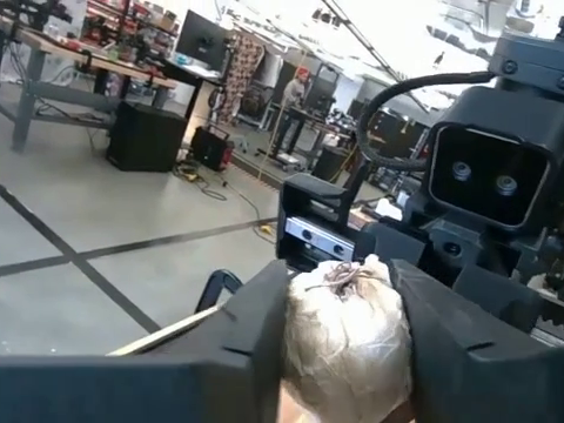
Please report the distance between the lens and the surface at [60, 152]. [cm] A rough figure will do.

339

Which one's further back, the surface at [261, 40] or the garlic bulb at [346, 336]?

surface at [261, 40]

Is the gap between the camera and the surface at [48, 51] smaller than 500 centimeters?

Yes.

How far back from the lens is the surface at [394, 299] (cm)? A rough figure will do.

9

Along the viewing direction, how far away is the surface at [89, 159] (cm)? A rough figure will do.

349

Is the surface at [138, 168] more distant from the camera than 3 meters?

Yes.

